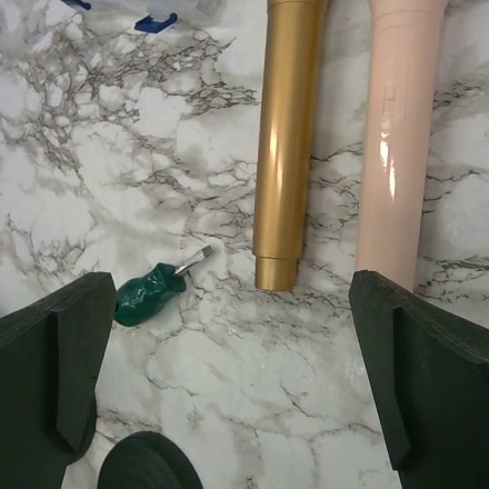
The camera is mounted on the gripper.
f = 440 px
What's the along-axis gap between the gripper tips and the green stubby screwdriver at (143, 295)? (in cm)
8.7 cm
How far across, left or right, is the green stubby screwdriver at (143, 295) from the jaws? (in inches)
Left: 2.8 in
